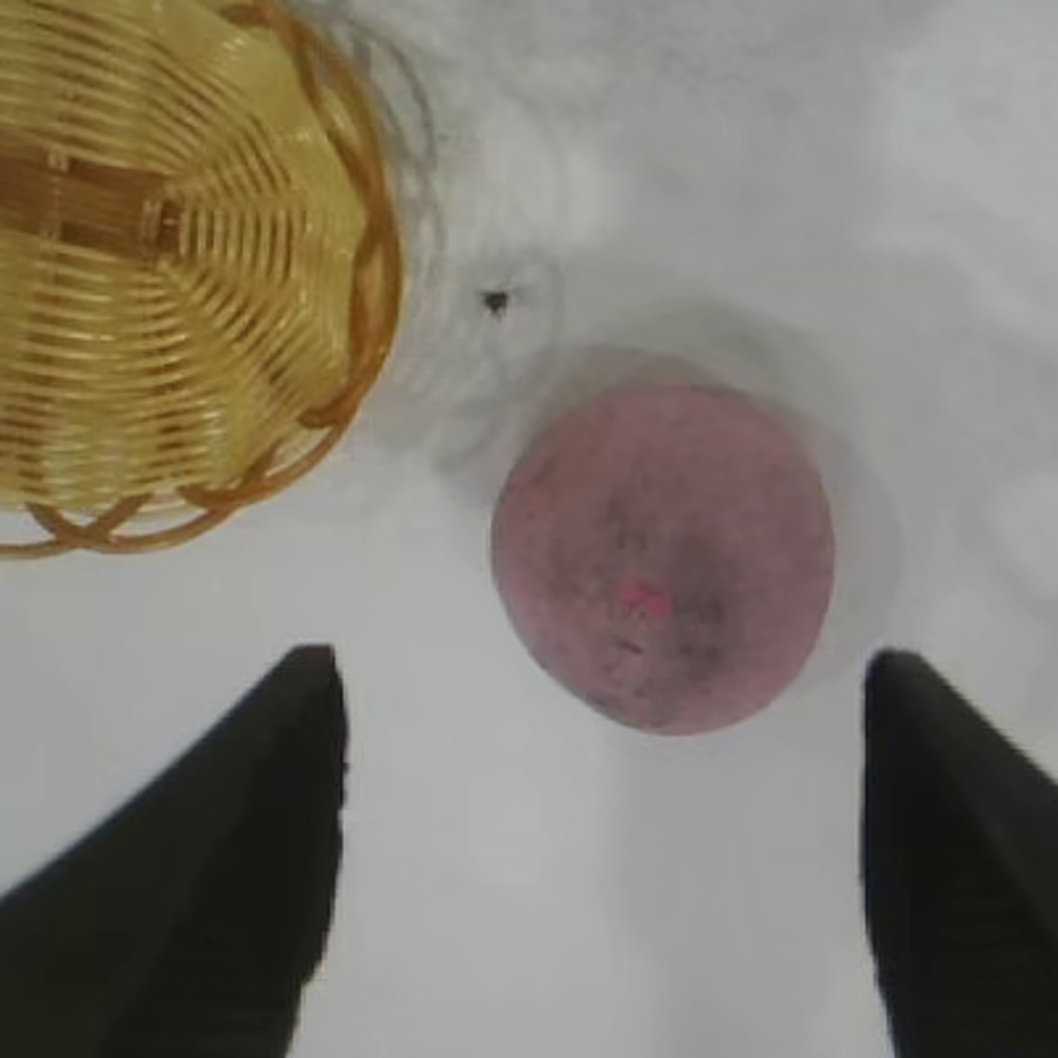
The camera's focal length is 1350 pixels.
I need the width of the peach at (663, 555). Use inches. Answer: 2.5
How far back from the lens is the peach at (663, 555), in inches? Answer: 8.9
